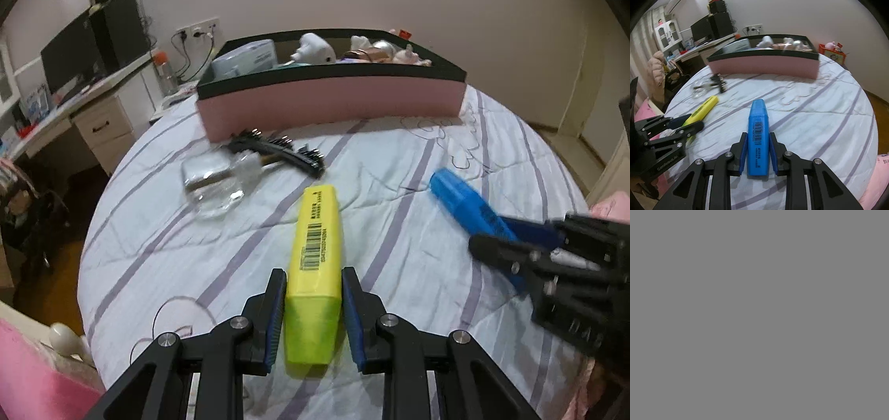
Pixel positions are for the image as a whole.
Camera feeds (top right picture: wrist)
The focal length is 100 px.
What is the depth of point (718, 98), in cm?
17.8
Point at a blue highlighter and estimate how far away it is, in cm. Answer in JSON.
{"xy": [758, 137], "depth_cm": 10.8}
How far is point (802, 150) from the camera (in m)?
0.102
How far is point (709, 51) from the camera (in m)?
0.897
